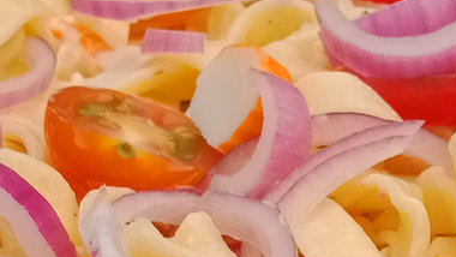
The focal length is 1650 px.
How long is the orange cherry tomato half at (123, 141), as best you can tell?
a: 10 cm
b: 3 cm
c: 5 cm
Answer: b
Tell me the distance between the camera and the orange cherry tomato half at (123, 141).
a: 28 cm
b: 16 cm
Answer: a
